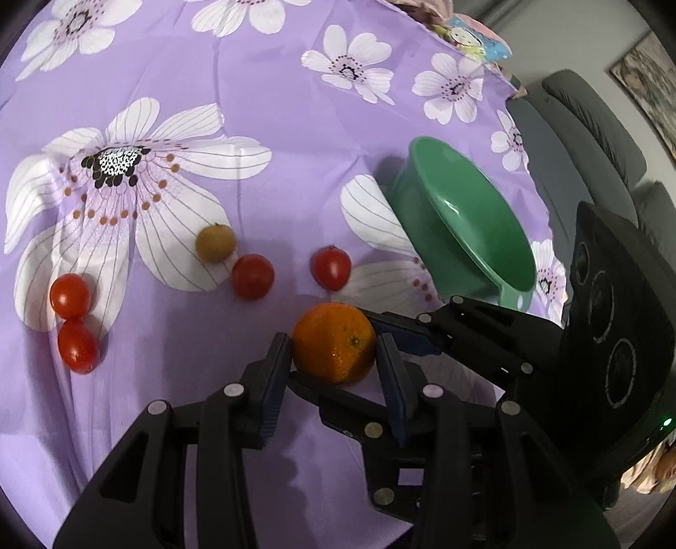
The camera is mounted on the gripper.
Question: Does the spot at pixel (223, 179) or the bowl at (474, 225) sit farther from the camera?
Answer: bowl at (474, 225)

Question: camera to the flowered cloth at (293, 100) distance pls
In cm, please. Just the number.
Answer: 28.6

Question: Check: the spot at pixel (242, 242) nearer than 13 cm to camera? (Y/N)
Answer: N

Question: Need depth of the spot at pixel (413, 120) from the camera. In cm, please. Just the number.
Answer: 49.8

